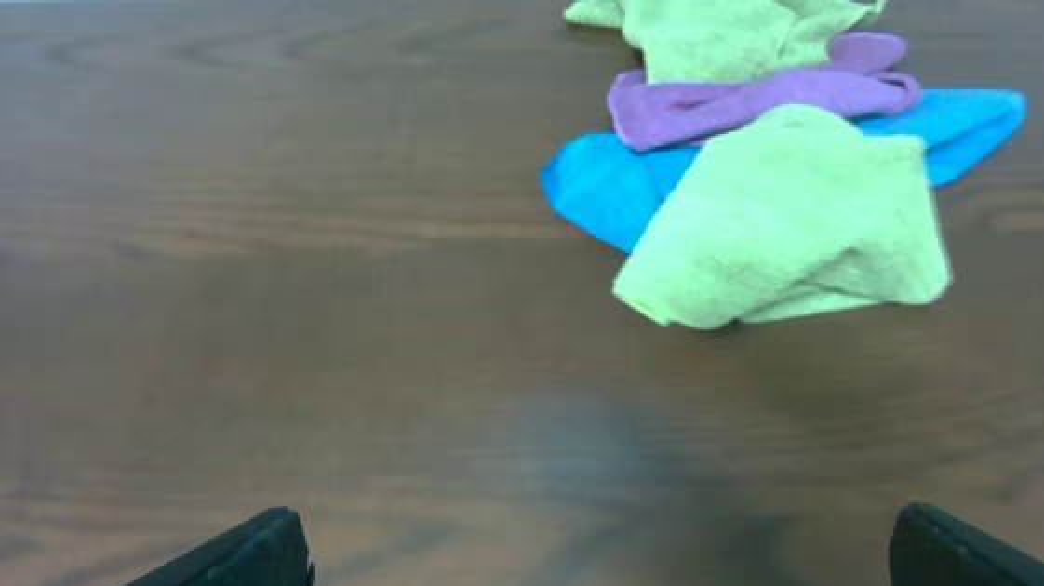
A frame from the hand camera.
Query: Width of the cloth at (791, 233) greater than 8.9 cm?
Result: Yes
